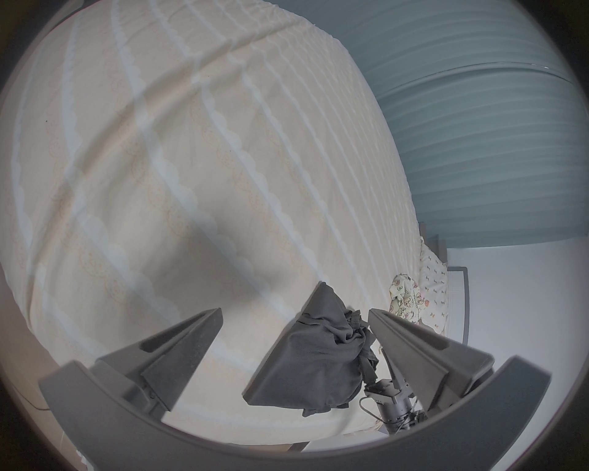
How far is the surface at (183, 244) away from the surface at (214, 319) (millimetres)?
Approx. 76 millimeters.

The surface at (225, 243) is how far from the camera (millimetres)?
Approx. 146 millimeters.

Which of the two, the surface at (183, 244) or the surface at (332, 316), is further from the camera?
The surface at (332, 316).

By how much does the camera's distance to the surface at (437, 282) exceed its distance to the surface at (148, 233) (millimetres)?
Approx. 884 millimeters.

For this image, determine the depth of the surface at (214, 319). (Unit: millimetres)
Approx. 80 millimeters.

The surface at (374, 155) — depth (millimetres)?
Approx. 471 millimeters.

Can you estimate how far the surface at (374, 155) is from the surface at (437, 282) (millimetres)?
Approx. 1216 millimeters.

